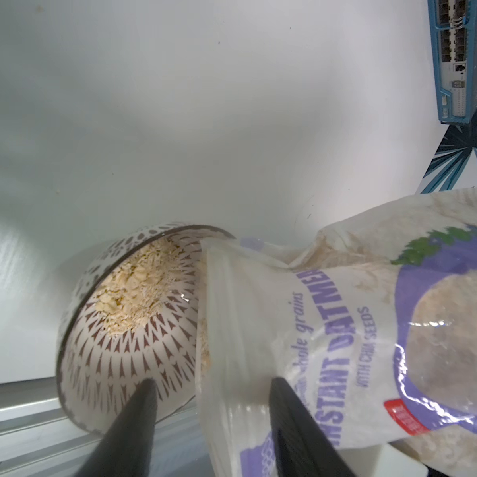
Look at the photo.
how far forward must the claw go to be level with the bowl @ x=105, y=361 0.047 m.
Left/right offset of the bowl with respect to the end effector? 0.062 m to the left.
